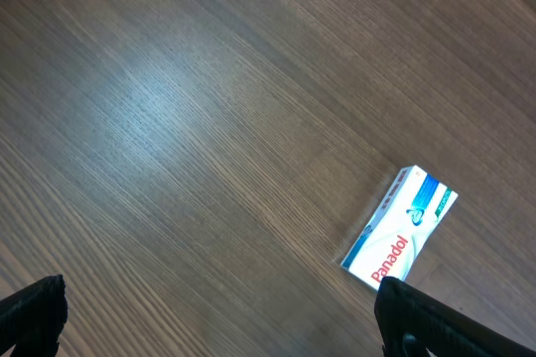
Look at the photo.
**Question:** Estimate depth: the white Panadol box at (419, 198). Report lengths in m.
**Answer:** 0.300 m

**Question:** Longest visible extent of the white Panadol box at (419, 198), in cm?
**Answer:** 11.8 cm

